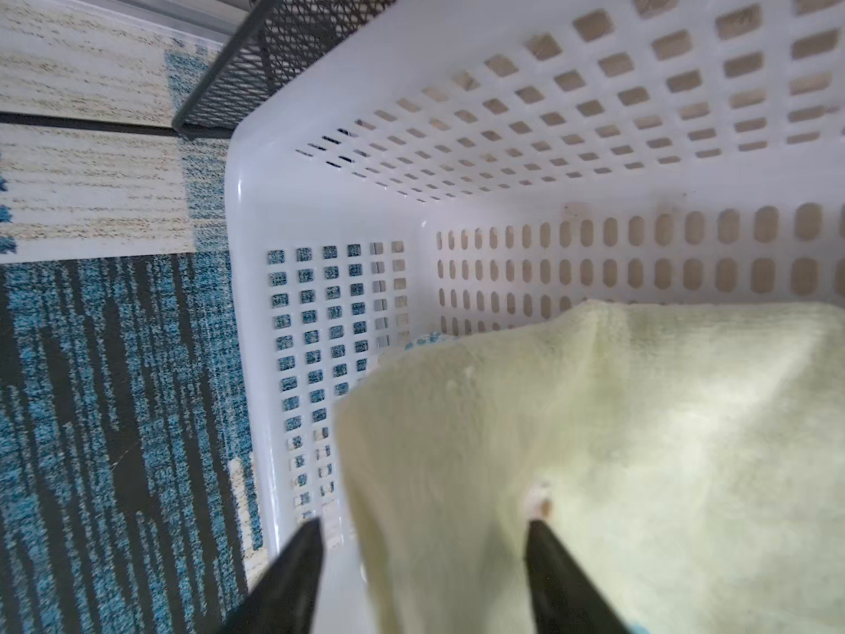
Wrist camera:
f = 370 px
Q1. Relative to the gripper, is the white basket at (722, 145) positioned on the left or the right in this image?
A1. right

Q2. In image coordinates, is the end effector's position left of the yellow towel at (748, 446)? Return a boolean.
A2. true

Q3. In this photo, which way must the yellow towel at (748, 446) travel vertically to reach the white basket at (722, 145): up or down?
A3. up

